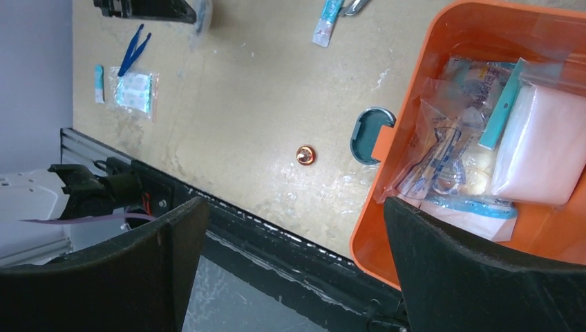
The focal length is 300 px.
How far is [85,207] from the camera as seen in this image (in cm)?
46.7

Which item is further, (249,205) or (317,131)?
(249,205)

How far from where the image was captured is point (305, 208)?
0.42 m

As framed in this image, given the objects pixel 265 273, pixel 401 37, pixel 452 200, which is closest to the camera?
pixel 452 200

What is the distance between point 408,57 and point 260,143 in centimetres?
22.4

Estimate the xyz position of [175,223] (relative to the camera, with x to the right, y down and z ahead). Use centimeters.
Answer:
(-4.5, 1.9, 11.0)

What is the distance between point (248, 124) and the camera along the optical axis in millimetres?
445

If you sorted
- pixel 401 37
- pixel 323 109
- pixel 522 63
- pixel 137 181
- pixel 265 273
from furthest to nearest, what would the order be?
pixel 137 181 > pixel 265 273 > pixel 323 109 > pixel 401 37 > pixel 522 63

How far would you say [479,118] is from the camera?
0.28 meters

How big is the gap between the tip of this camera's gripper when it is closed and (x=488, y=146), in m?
0.21

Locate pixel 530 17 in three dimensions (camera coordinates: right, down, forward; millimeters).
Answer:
(146, -96, 186)

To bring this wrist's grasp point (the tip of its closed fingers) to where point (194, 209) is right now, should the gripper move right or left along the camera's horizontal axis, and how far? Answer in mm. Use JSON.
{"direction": "left", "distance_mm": 43}

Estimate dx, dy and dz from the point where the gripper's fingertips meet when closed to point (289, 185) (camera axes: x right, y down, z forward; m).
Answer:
(-0.012, 0.006, 0.278)

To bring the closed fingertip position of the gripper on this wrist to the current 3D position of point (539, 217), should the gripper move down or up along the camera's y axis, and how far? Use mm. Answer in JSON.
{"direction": "down", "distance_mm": 30}

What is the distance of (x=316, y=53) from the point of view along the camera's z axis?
37.8cm

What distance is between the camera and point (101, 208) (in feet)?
1.62

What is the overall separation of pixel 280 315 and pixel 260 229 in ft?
0.44

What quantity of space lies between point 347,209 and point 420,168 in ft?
0.44

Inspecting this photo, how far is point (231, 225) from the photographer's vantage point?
1.603ft

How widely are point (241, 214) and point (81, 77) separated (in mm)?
492

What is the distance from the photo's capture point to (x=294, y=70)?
39.6 centimetres

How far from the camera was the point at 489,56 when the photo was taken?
287 millimetres

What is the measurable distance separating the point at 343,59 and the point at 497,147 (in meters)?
0.19

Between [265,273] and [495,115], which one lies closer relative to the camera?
[495,115]

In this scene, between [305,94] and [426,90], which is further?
[305,94]

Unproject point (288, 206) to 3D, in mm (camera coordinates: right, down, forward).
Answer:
(-15, 51, 434)

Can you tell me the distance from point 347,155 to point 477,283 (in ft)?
1.02
